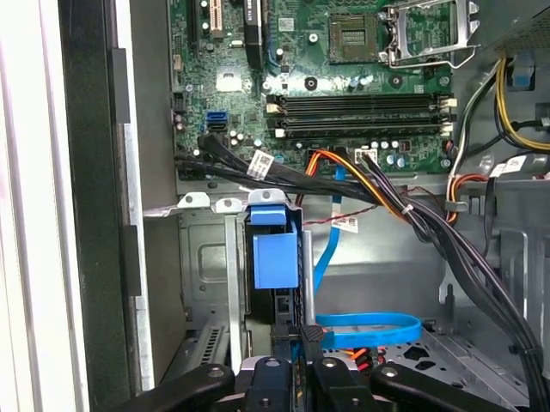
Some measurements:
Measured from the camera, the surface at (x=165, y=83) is two hundred sixty-nine millimetres away.
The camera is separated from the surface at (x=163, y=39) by two hundred seventy-three millimetres.
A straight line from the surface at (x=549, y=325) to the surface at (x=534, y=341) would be thirty-seven millimetres long.
